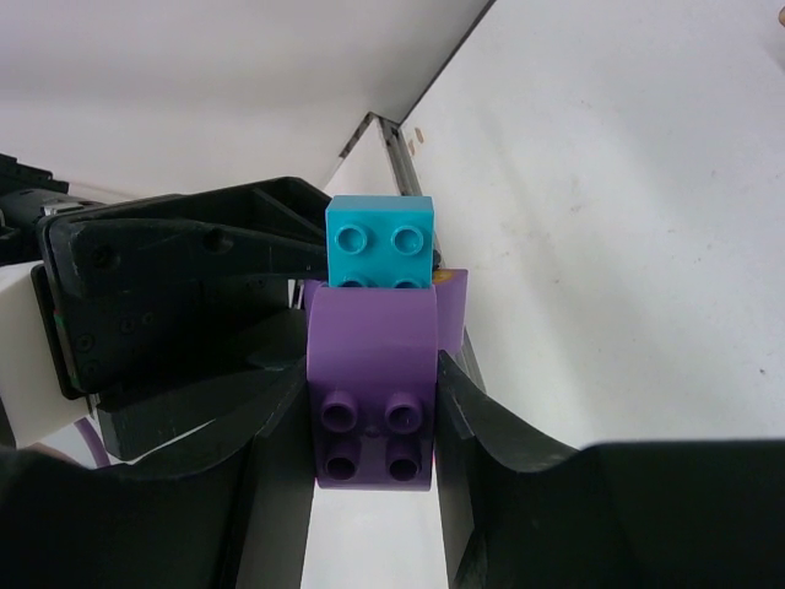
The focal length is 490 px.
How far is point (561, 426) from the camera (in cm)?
40.0
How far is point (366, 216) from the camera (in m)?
0.131
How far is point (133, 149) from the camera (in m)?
0.665
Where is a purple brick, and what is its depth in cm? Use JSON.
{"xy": [372, 336], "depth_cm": 11.8}
